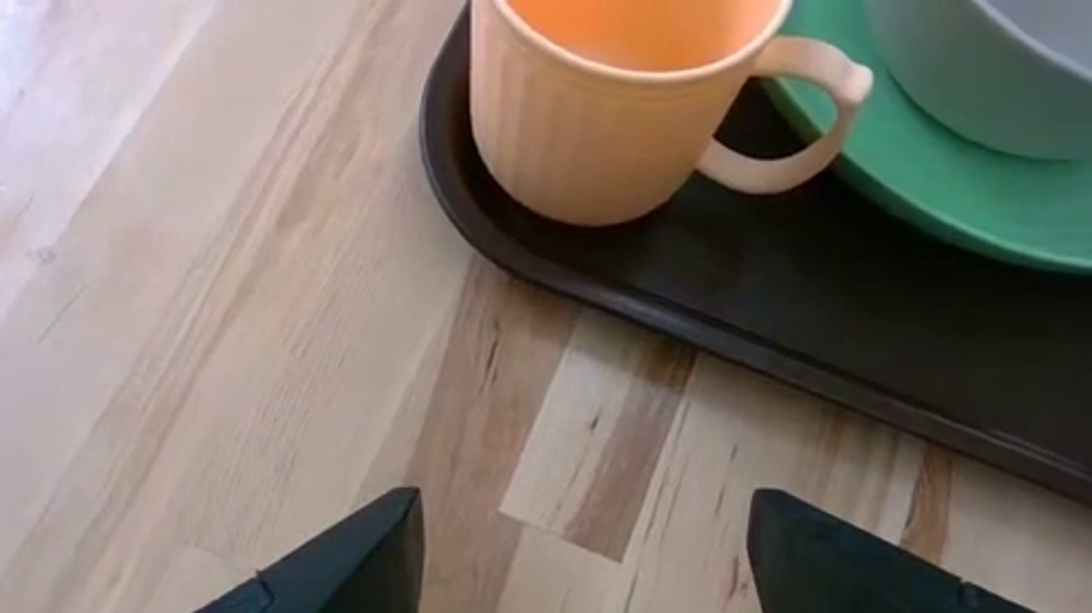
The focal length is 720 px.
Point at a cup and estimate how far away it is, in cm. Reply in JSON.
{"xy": [607, 78], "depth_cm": 17.8}
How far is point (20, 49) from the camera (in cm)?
26.5
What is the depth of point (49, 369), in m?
0.236
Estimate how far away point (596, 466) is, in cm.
24.4
